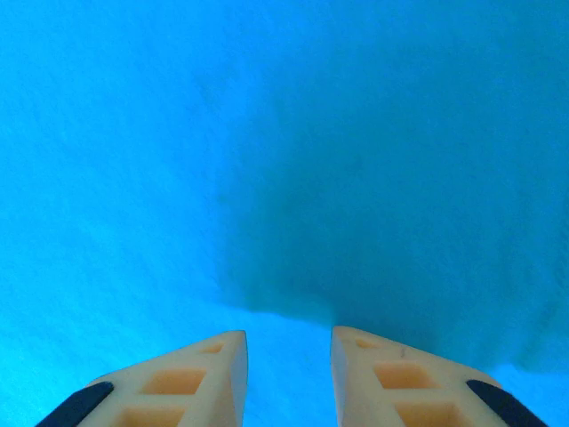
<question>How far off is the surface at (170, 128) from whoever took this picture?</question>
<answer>Around 0.088 metres.</answer>
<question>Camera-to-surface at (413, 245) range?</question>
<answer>Around 0.089 metres.</answer>
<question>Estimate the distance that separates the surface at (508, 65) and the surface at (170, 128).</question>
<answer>Around 0.079 metres.</answer>
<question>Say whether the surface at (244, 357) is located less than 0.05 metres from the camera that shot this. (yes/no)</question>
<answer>No.</answer>
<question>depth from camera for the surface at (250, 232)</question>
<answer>Around 0.092 metres.</answer>
